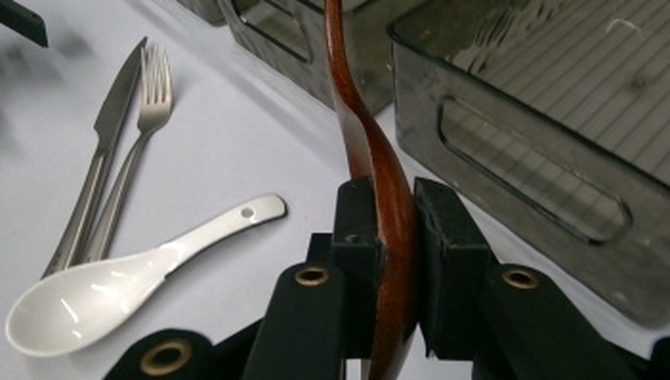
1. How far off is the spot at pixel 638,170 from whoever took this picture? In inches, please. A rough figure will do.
About 5 in.
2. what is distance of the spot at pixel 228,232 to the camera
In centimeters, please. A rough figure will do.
About 21 cm.
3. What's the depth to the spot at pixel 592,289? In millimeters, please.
About 174 mm.
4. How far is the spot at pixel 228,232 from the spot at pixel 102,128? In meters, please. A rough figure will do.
About 0.15 m.
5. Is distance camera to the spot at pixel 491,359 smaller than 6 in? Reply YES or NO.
YES.
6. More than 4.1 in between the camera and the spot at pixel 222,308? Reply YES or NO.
YES.
